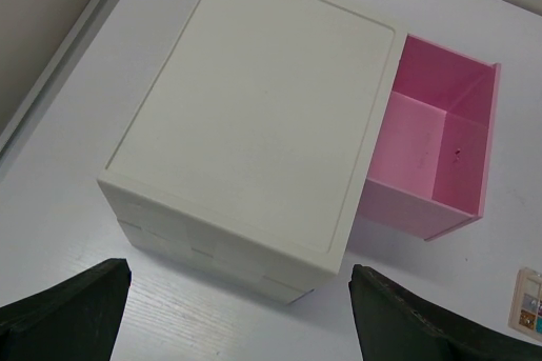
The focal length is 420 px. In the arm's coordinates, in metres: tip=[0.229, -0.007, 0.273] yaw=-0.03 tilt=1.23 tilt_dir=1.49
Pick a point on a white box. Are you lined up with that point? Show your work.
White box: pixel (254, 127)
Spot straight below the gripper: (206, 335)
Error right in the picture ≈ 0.020 m
Error up in the picture ≈ 0.128 m
Picture right, in the arm's axes = (cos(yaw), sin(yaw)) = (cos(-0.03), sin(-0.03)) = (1.000, -0.030)
Picture up, in the arm's axes = (-sin(yaw), cos(yaw)) = (0.030, 1.000)
Move = error right * picture right + error up * picture up = 0.020 * (1.000, -0.030) + 0.128 * (0.030, 1.000) = (0.024, 0.127) m
Goal = tip + move = (0.229, -0.007) + (0.024, 0.127) = (0.253, 0.120) m
Length of the move = sqrt(0.024^2 + 0.127^2) = 0.129 m
Lined up (within 0.02 m)? 0.129 >= 0.02, so no
